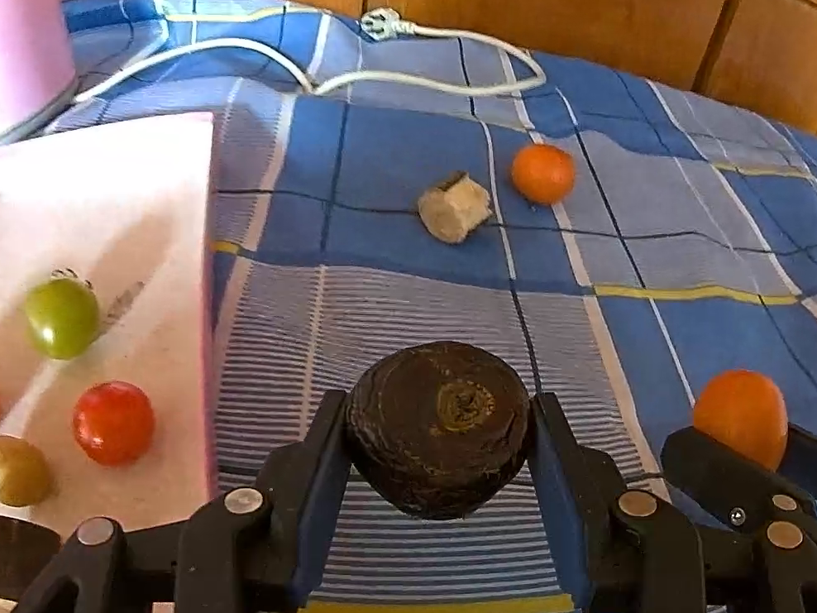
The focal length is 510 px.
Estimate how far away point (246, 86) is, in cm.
30.8
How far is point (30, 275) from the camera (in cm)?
19.5
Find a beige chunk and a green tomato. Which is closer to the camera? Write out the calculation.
Beige chunk: at (456, 208), depth ≈ 25.5 cm
Green tomato: at (63, 317), depth ≈ 15.7 cm
Comparison: 15.7 < 25.5
Answer: green tomato
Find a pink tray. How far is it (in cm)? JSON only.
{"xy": [145, 183], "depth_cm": 24.9}
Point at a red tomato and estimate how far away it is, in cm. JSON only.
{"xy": [114, 423], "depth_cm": 13.7}
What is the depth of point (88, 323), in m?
0.167
